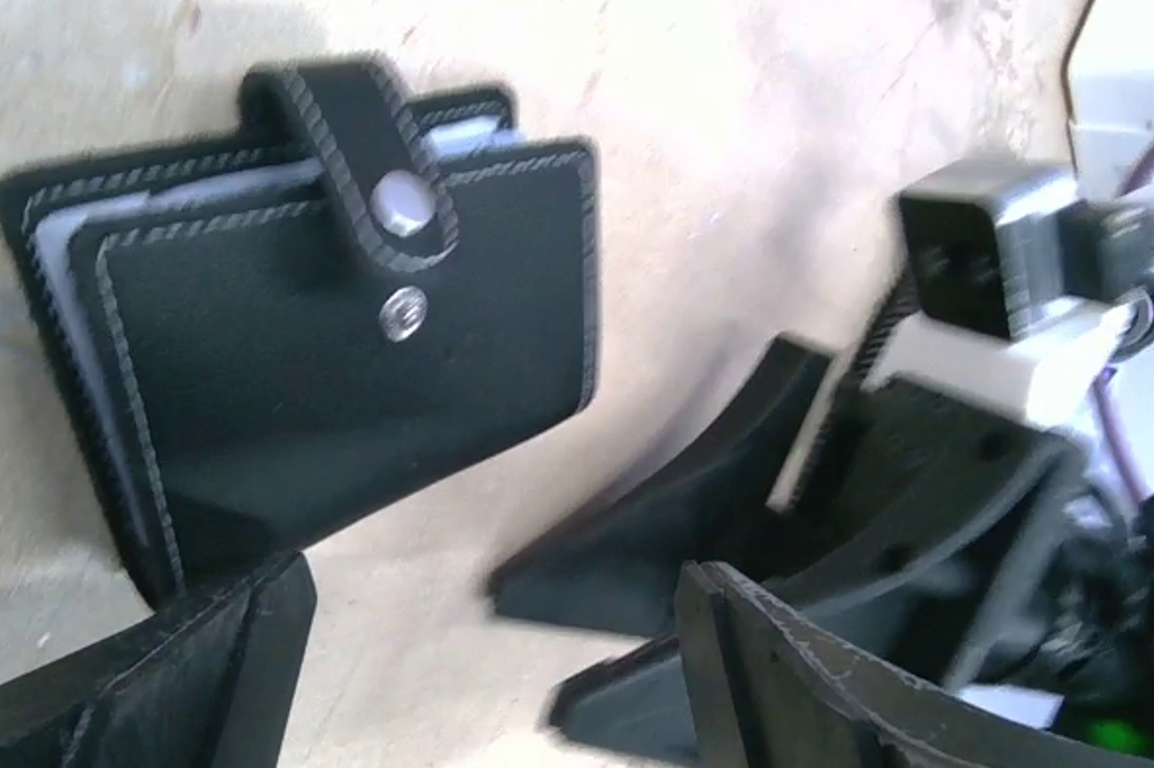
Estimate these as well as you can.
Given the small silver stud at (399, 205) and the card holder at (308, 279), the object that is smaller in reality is the small silver stud.
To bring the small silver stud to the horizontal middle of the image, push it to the right.
